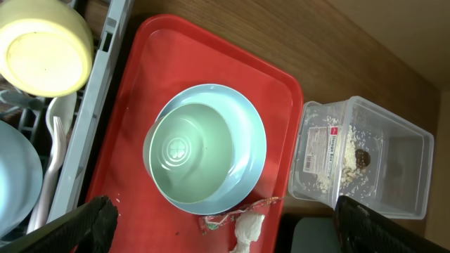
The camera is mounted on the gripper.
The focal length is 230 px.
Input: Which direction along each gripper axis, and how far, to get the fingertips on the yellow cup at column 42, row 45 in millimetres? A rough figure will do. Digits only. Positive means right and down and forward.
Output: -126, -54, 94
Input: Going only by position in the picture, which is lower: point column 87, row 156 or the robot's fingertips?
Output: the robot's fingertips
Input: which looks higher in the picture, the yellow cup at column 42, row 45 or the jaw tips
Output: the yellow cup at column 42, row 45
